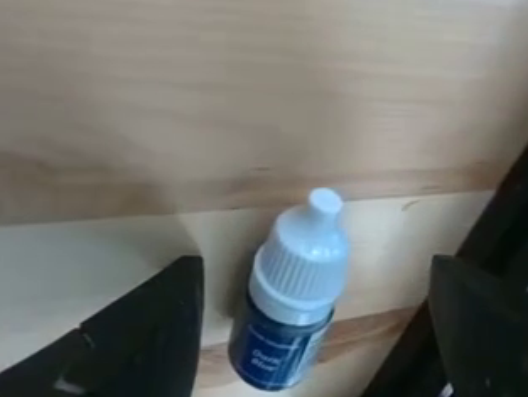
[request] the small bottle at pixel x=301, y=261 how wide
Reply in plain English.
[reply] I'd estimate 0.7 inches.
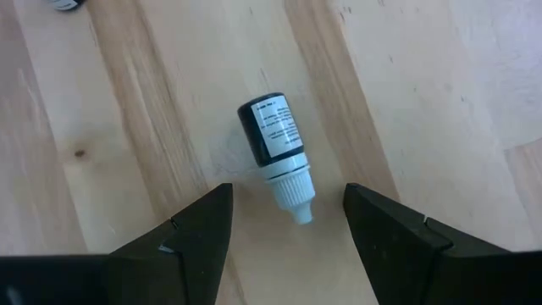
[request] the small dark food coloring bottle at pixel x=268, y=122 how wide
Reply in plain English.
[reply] I'd estimate 0.6 inches.
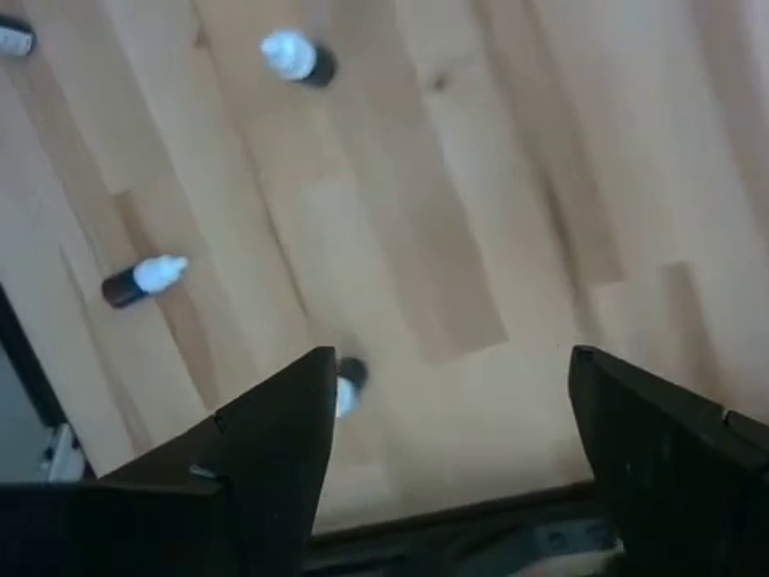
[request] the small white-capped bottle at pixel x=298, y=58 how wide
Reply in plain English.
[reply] I'd estimate 0.7 inches.
